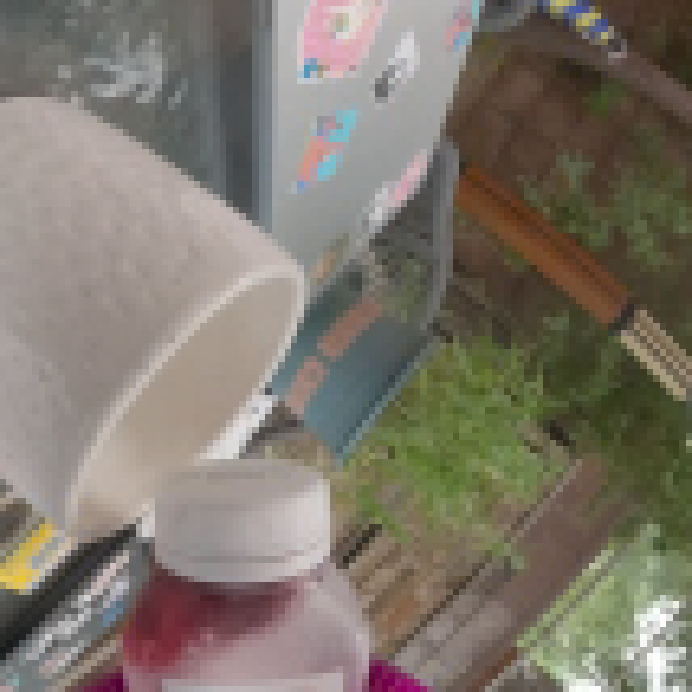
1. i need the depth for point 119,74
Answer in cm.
17.1 cm.
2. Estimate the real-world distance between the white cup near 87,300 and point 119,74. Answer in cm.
11.3 cm.
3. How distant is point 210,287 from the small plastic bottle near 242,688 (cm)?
8.0 cm.
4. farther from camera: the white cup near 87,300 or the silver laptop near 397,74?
The silver laptop.
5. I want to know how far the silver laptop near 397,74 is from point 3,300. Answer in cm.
27.7 cm.
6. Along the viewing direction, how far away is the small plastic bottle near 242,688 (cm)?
8.9 cm.
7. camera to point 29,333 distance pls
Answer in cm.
10.1 cm.
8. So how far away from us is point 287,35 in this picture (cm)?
20.3 cm.
